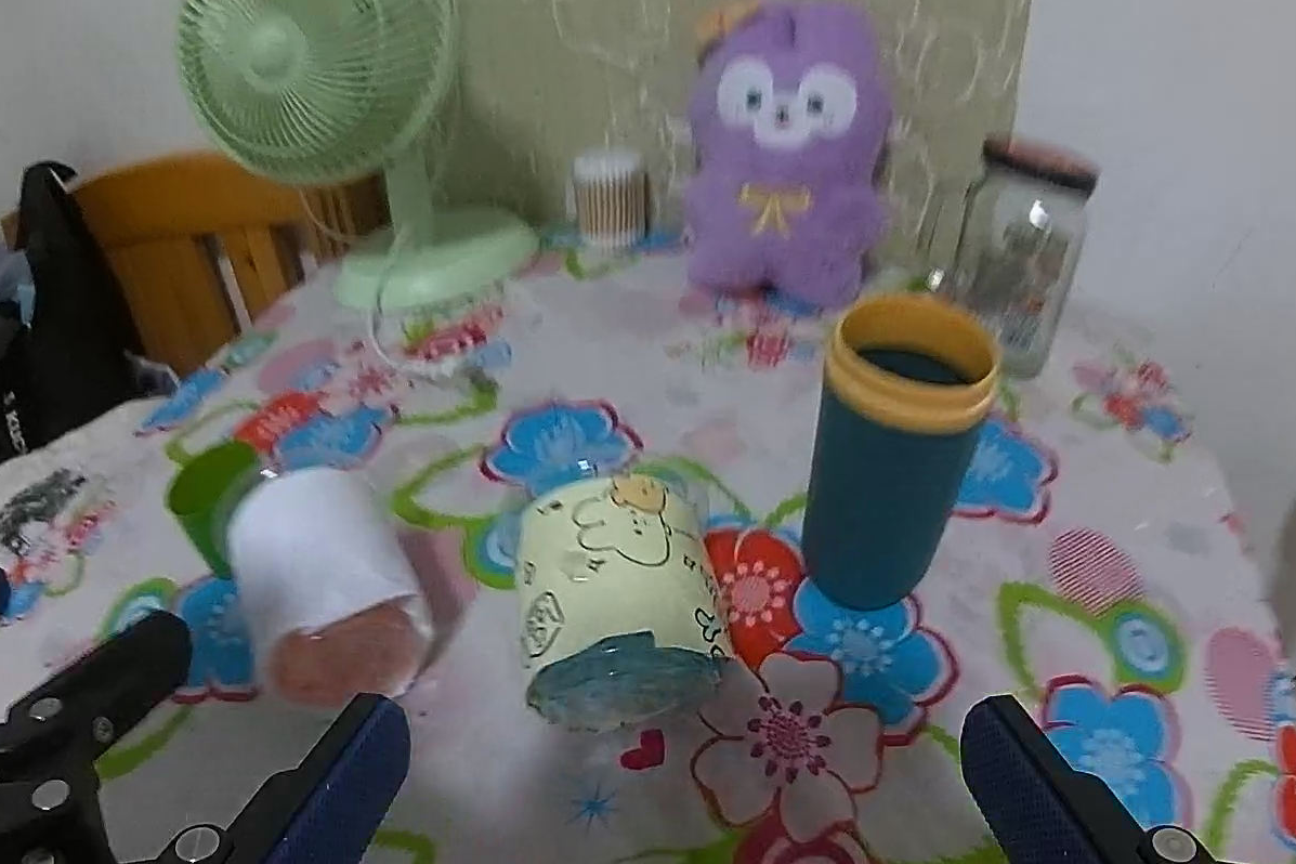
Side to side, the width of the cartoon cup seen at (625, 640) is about 6.0 cm.
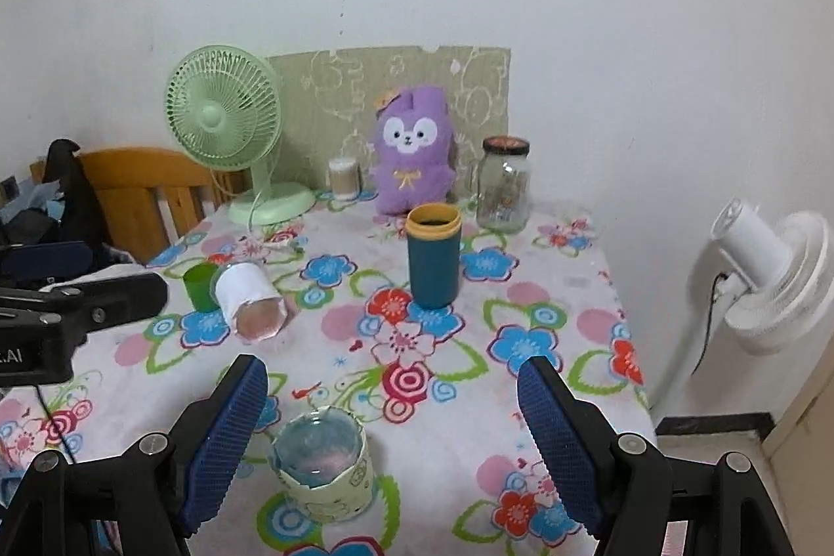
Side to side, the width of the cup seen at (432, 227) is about 5.5 cm.
